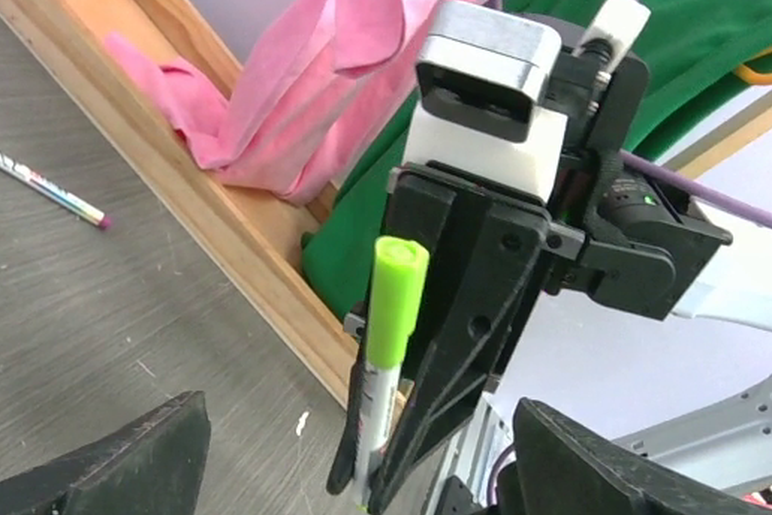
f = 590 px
How far should the hand move laterally to line up with the green cap in meters? Use signs: + is right.
0.010
camera to the green cap distance pls
Give it in meters.
0.138
Can you see if the green shirt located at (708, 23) is left of the fingertips? Reply YES or NO.
NO
The green shirt: how far in front of the fingers, along the direction the hand points in meters?
0.336
